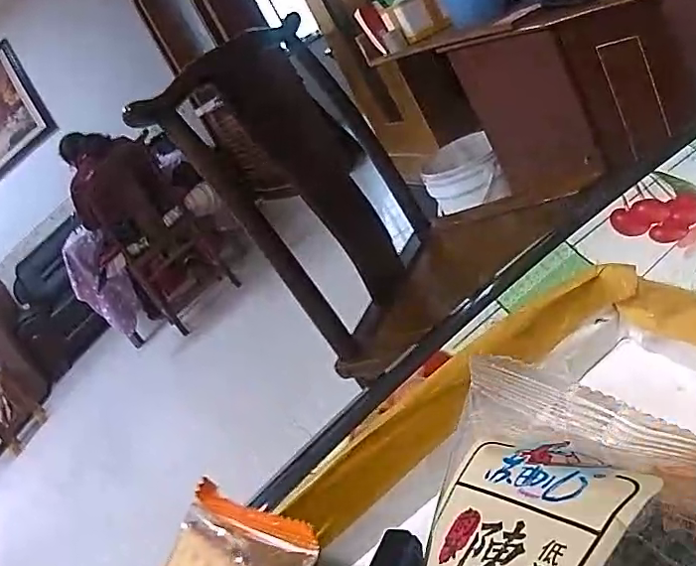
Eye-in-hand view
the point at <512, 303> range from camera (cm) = 32
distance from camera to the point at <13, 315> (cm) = 400
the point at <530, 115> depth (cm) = 146
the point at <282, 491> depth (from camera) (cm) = 31
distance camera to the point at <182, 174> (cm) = 323
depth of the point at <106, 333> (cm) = 418
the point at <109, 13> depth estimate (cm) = 442
